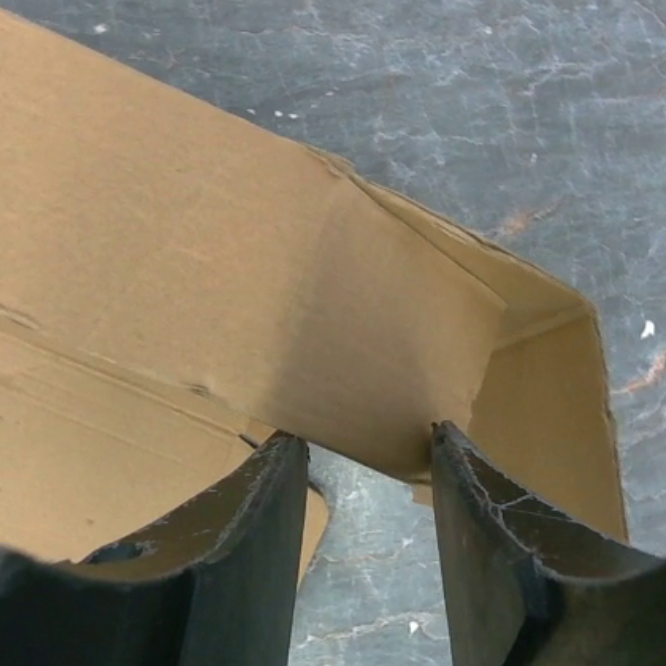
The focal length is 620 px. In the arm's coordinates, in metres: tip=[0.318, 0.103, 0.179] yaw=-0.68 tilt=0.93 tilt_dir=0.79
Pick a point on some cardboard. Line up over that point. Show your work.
Cardboard: pixel (145, 244)
Where the gripper would land: (368, 436)
Error right in the picture ≈ -0.050 m
Error up in the picture ≈ 0.043 m
Picture right, in the arm's axes = (cos(yaw), sin(yaw)) = (cos(-0.68), sin(-0.68)) = (0.778, -0.629)
Picture up, in the arm's axes = (-sin(yaw), cos(yaw)) = (0.629, 0.778)
Move = error right · picture right + error up · picture up = -0.050 · (0.778, -0.629) + 0.043 · (0.629, 0.778) = (-0.012, 0.065) m
Target = tip + move = (0.318, 0.103) + (-0.012, 0.065) = (0.306, 0.168) m
Distance to move = √((-0.012)² + 0.065²) = 0.066 m
Lined up already (within 0.02 m)? 0.066 ≥ 0.02, so no
